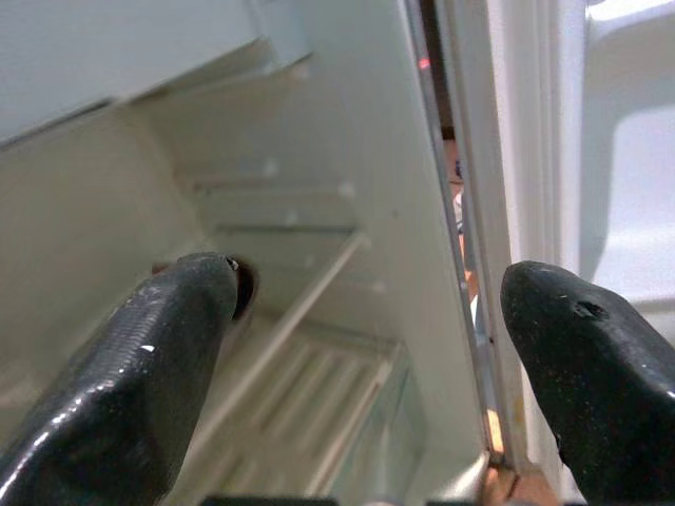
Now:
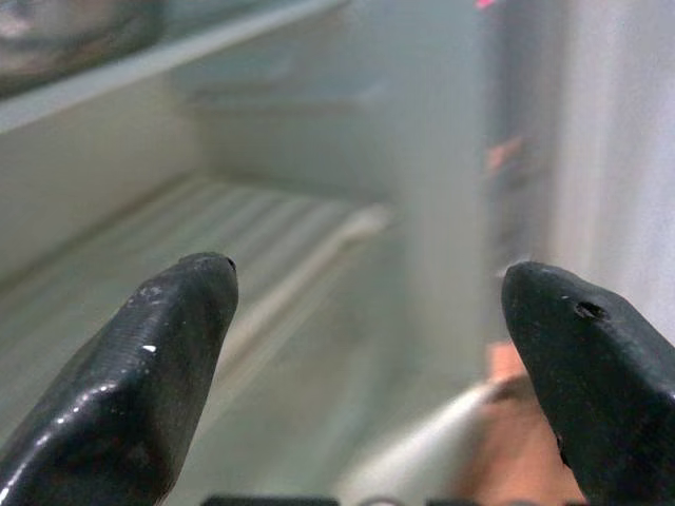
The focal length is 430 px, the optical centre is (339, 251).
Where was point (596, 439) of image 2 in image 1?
on the gripper
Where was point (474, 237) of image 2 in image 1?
[462, 370]
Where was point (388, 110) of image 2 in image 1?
[391, 298]
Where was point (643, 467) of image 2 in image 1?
on the gripper
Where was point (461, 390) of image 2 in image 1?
[469, 463]
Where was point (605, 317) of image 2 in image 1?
on the gripper
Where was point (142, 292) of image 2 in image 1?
on the gripper
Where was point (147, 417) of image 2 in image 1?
on the gripper
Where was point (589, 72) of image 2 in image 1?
hidden
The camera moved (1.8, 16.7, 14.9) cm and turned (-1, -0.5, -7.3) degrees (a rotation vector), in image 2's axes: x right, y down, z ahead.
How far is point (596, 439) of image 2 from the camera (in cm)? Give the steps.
In image 1: it moves with the camera, so can't triangulate
Depth by eye: about 6.9 cm
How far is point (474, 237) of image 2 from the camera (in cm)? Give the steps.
In image 1: (462, 370)
Lens distortion: small
With the camera's turn undone = (462, 370) rotated by (1, 0.5, 7.3) degrees = (450, 377)
Parallax in y = 377 - 237 = 140 px
Pixels from centre = 377 - 251 = 126 px
Depth = (focal length * move down - pixels from centre * move ahead) / parallax = (430 * 16.7 - 126 * 14.9) / 140 = (7181 - 1877.4) / 140 = 5303.6 / 140 = 37.9 cm
